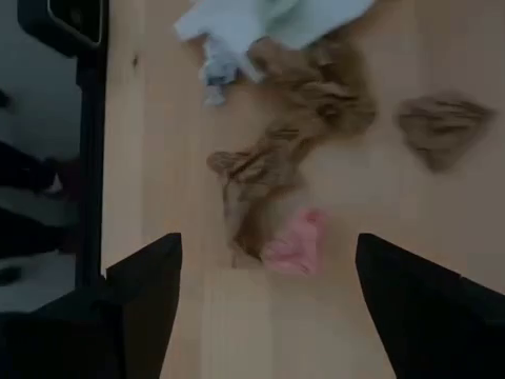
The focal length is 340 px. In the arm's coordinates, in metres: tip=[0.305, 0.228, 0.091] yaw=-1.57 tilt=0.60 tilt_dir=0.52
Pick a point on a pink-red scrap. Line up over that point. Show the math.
Pink-red scrap: at (298, 244)
Where the gripper would land: (301, 248)
Offset right in the image ≈ -0.002 m
Offset up in the image ≈ 0.002 m
Image right, in the arm's axes = (cos(yaw), sin(yaw)) = (cos(-1.57), sin(-1.57)) = (0.001, -1.000)
Image up, in the arm's axes = (-sin(yaw), cos(yaw)) = (1.000, 0.001)
Move = offset right × image right + offset up × image up = -0.002 × (0.001, -1.000) + 0.002 × (1.000, 0.001) = (0.002, 0.002) m
Target = tip + move = (0.305, 0.228) + (0.002, 0.002) = (0.307, 0.230) m
Distance to move = √(0.002² + 0.002²) = 0.003 m
Lined up to begin with (within 0.02 m)? 0.003 < 0.02, so yes
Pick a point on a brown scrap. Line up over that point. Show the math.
Brown scrap: at (257, 180)
Where the gripper would land: (301, 248)
Offset right in the image ≈ -0.026 m
Offset up in the image ≈ 0.039 m
Image right, in the arm's axes = (cos(yaw), sin(yaw)) = (cos(-1.57), sin(-1.57)) = (0.001, -1.000)
Image up, in the arm's axes = (-sin(yaw), cos(yaw)) = (1.000, 0.001)
Move = offset right × image right + offset up × image up = -0.026 × (0.001, -1.000) + 0.039 × (1.000, 0.001) = (0.039, 0.026) m
Target = tip + move = (0.305, 0.228) + (0.039, 0.026) = (0.344, 0.254) m
Distance to move = √(0.039² + 0.026²) = 0.047 m
Lined up to begin with (within 0.02 m)? 0.047 ≥ 0.02, so no
